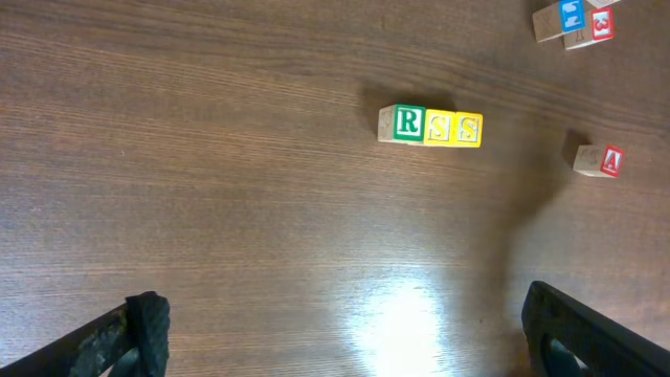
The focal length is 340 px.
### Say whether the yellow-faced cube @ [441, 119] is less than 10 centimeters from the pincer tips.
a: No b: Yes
a

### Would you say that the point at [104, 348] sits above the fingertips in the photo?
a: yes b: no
b

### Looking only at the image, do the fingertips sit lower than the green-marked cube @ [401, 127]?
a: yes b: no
a

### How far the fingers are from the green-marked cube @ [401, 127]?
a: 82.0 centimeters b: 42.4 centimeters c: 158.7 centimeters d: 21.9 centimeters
d

